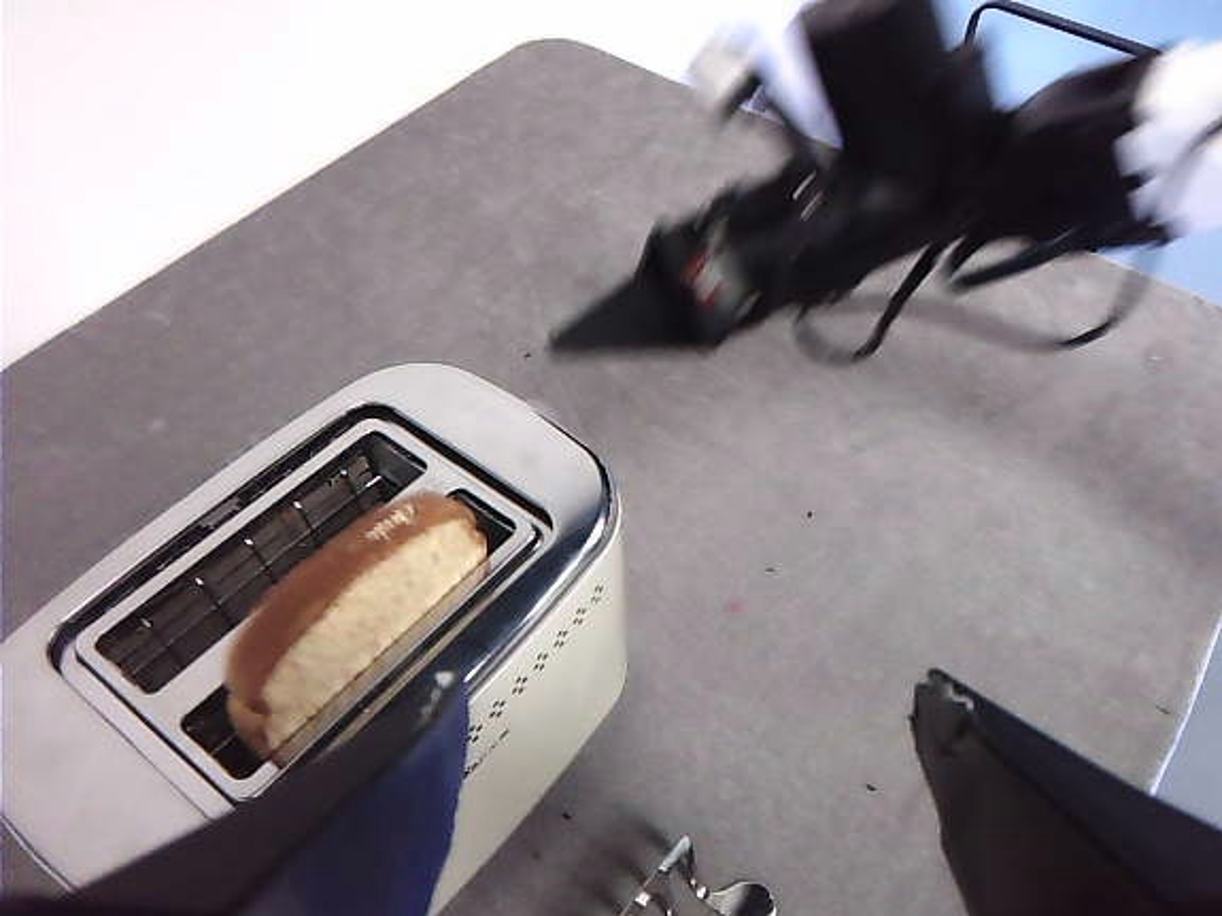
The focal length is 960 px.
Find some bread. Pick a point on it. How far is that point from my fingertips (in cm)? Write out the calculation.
Where the fingertips would meet: at (695, 706), depth: about 13.3 cm
Bread: at (351, 617), depth: about 34.6 cm
Ahead = object depth - fingertip depth = 34.6 - 13.3 = 21.3 cm
Right of the fingertips: about -12.3 cm
Down from the fingertips: about 1.1 cm
Distance = sqrt(ahead^2 + right^2 + down^2) = sqrt(21.3^2 + (-12.3)^2 + 1.1^2) = 24.6 cm
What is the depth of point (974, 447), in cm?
68.1
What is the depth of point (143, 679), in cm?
37.0
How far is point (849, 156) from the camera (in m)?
0.377
